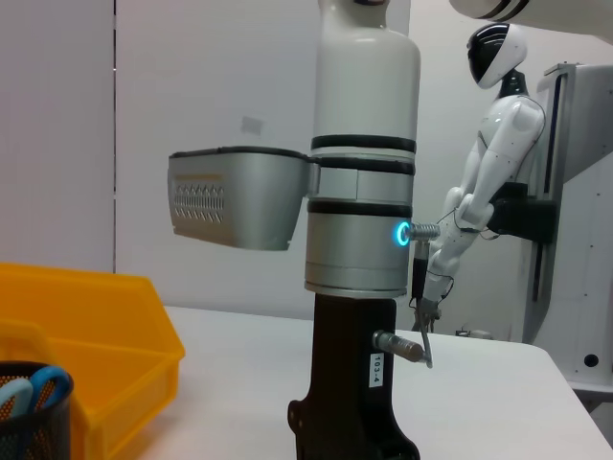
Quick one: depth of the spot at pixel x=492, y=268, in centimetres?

248.6 centimetres

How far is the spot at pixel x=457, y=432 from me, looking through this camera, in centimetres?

49.9 centimetres

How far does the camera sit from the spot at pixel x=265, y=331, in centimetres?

74.2 centimetres

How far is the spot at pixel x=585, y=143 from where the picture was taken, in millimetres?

1779 millimetres

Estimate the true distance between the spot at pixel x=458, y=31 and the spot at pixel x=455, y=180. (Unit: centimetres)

59.5 centimetres

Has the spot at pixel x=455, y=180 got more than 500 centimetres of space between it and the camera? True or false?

false

